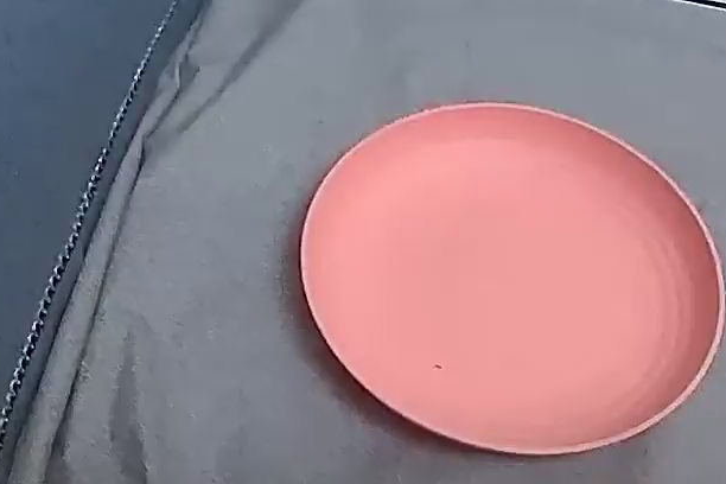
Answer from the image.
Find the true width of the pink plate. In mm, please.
about 201 mm
